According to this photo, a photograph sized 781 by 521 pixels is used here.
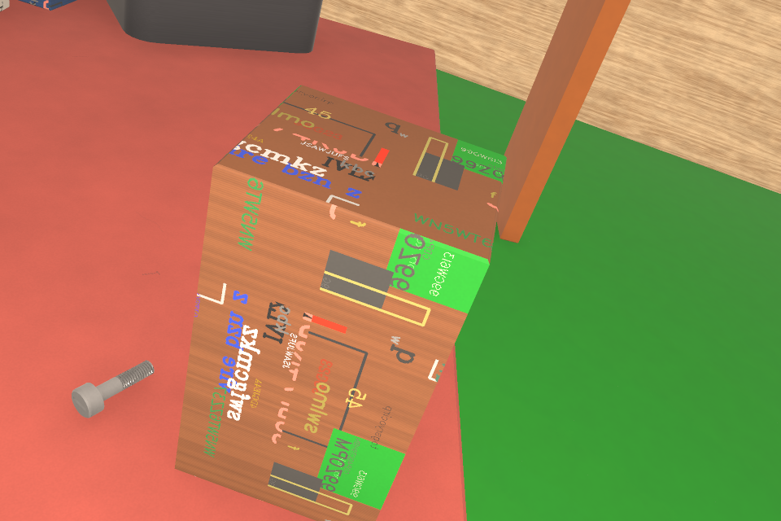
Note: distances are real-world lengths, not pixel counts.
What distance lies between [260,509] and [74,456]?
0.065 m

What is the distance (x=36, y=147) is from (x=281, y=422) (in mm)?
249

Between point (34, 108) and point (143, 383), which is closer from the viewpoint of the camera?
point (143, 383)

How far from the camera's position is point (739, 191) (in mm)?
3066

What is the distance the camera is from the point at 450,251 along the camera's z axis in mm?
157

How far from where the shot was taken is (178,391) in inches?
9.97

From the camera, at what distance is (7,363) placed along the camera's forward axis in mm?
243

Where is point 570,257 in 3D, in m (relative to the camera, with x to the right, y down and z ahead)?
(0.589, -0.009, 2.143)

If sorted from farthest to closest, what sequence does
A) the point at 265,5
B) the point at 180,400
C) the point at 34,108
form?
the point at 265,5 > the point at 34,108 > the point at 180,400

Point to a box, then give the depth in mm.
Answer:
(330,301), 172 mm

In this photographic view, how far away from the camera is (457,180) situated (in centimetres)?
18.6

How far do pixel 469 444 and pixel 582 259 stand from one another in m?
0.979

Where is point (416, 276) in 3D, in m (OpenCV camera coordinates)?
(0.006, 0.004, 0.163)

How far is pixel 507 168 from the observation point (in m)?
2.228

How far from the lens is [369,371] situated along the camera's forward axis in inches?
7.19

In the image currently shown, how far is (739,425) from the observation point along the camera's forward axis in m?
1.684

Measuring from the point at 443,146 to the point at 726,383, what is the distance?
1892 millimetres

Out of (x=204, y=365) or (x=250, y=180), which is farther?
(x=204, y=365)
